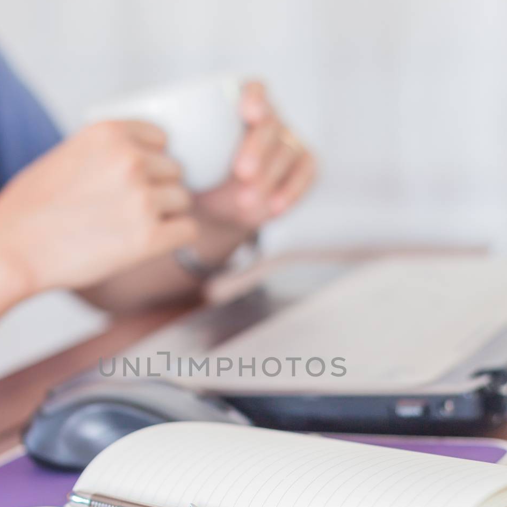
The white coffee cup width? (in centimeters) 9.9
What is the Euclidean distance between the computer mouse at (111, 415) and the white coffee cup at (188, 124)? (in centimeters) 25.5
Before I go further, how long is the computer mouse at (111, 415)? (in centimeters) 11.4
